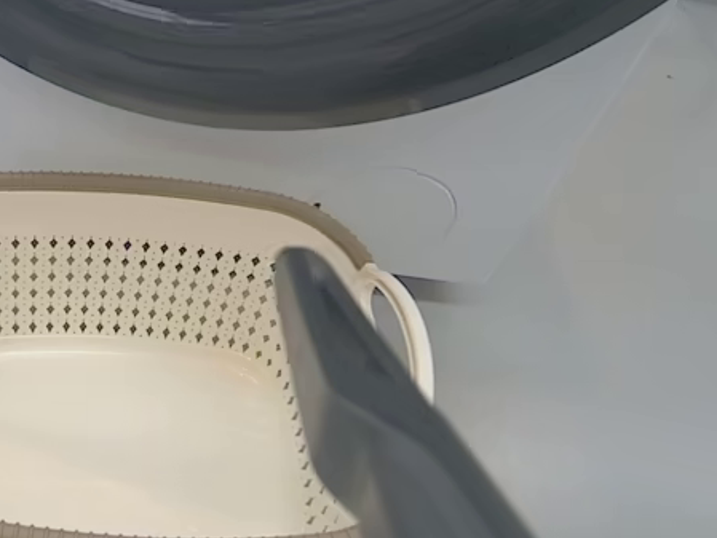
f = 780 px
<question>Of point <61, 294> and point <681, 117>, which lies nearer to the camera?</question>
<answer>point <61, 294></answer>
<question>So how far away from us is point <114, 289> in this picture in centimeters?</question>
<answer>44.7 cm</answer>
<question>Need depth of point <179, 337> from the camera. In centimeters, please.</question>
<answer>47.1 cm</answer>
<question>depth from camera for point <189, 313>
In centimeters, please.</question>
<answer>46.8 cm</answer>
